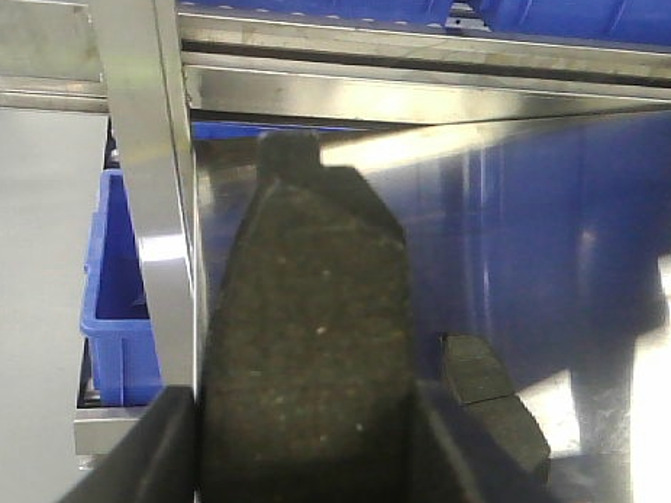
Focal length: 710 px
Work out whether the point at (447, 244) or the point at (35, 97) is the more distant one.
The point at (35, 97) is more distant.

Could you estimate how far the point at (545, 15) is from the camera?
About 72 cm from the camera.

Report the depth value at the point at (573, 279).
The depth is 50 cm.

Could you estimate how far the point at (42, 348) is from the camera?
The point at (42, 348) sits about 143 cm away.

